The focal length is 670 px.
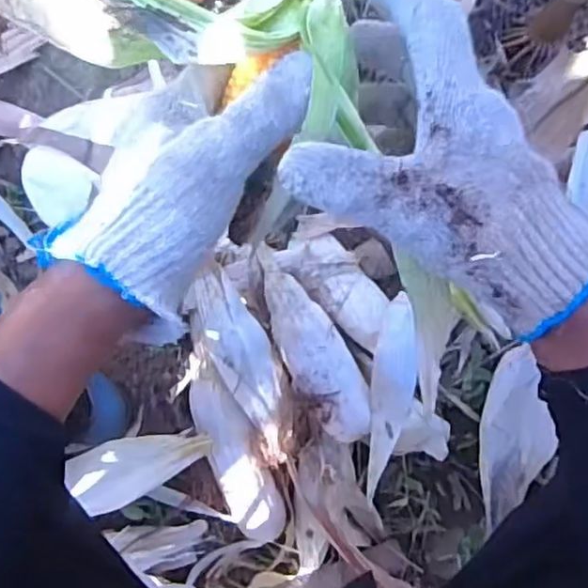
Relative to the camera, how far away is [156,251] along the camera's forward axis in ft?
0.932

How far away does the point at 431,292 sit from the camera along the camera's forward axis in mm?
321

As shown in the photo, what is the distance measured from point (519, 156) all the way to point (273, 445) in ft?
1.490

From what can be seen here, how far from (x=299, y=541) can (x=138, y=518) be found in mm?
172

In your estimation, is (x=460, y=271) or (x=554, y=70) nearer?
(x=460, y=271)

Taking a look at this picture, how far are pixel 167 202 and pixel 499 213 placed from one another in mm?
134

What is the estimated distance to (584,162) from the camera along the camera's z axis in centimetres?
68.6

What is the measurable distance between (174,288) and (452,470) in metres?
0.496

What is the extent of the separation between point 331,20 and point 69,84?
0.528m

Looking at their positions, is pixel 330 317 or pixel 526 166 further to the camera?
pixel 330 317

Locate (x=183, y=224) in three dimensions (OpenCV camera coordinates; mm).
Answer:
(-47, -29, 284)

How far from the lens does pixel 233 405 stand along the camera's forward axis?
0.666 meters

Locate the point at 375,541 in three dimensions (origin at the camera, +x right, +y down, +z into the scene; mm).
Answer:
(86, 266, 707)

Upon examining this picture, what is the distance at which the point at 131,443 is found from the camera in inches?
26.11

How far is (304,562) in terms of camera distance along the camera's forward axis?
2.313ft

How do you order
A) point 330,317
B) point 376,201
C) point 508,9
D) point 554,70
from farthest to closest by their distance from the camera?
point 508,9 → point 330,317 → point 554,70 → point 376,201

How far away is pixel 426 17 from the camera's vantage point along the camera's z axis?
0.305 meters

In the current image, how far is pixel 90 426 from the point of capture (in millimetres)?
670

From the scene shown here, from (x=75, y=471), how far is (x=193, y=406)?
132mm

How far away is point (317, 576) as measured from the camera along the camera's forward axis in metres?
0.702

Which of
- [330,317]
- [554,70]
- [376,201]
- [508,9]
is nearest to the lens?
[376,201]

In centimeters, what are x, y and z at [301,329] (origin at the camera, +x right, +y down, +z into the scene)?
(0.6, 3.5, 63.7)

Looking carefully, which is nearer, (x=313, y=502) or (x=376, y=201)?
(x=376, y=201)
